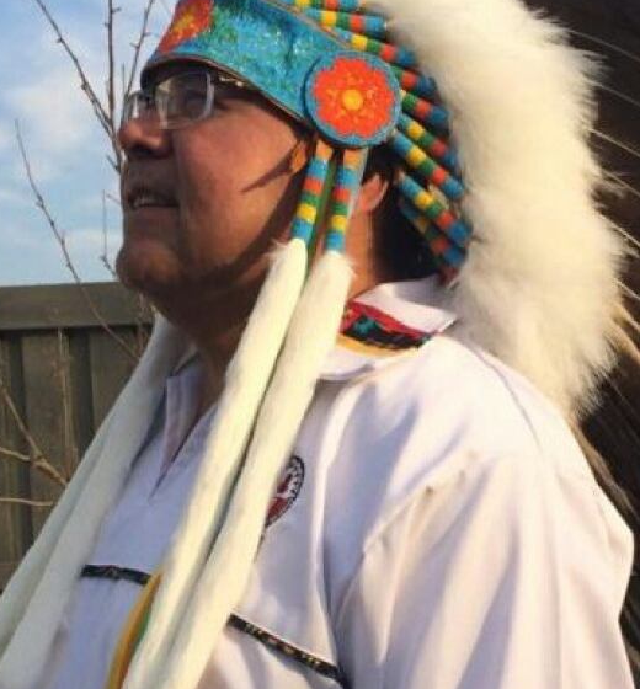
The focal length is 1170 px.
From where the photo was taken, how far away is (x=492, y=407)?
4.44 ft

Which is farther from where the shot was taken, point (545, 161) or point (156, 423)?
point (156, 423)

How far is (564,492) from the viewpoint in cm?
129

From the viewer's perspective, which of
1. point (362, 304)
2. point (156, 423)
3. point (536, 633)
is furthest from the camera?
point (156, 423)

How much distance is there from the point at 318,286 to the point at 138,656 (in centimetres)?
50

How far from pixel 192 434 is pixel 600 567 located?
675 millimetres

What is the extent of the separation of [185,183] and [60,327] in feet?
9.11

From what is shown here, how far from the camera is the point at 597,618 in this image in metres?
1.24

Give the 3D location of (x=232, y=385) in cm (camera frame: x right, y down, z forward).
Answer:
(-11, 5, 144)

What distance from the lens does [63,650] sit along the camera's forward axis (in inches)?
63.0

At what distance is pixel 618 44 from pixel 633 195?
26cm

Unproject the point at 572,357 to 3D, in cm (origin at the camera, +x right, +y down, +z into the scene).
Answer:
(34, 2, 156)

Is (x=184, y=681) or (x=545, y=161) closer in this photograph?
(x=184, y=681)

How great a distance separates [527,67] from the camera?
1591 millimetres

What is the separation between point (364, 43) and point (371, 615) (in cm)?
81

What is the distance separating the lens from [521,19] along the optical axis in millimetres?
1666

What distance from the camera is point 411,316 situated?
1.53 m

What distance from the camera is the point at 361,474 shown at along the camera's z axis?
1.32 metres

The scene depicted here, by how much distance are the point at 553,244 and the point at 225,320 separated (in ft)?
1.55

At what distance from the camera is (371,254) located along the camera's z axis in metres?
1.70

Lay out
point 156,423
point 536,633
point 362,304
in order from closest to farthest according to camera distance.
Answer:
point 536,633
point 362,304
point 156,423

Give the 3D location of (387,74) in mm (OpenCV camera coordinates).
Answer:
(92, -369, 1602)

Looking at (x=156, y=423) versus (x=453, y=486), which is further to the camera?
(x=156, y=423)
